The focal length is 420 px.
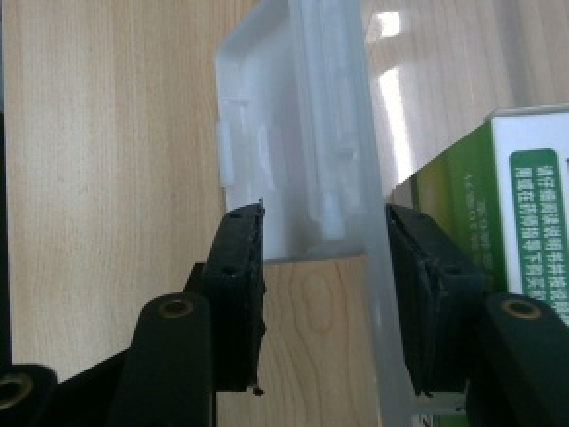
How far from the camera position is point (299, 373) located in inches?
6.60

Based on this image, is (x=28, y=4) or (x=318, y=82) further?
(x=28, y=4)

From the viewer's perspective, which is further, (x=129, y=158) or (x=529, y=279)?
(x=129, y=158)

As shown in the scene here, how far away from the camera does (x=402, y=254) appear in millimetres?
88

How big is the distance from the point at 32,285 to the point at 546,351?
0.614ft

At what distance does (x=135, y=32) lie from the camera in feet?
0.613

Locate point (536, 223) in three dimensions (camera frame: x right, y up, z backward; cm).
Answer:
(4.7, -0.2, -7.8)

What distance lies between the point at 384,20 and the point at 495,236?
13.1 cm

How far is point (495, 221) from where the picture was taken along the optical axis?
83 mm

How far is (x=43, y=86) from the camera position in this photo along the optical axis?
0.187 meters

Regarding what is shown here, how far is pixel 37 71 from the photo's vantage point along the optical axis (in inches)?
7.38

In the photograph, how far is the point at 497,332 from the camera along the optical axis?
0.062 meters

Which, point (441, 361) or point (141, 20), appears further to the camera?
point (141, 20)

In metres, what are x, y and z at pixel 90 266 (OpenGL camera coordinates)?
(-0.081, -0.022, -0.178)

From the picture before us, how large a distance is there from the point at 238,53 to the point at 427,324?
0.082m

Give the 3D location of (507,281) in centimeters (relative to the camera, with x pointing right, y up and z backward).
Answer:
(3.9, -1.2, -7.3)

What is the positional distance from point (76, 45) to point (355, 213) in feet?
0.567

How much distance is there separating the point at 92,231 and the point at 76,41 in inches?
3.35

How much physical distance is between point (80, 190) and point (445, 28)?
6.70 inches

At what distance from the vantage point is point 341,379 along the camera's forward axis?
166 millimetres

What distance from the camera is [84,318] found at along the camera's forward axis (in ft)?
0.576
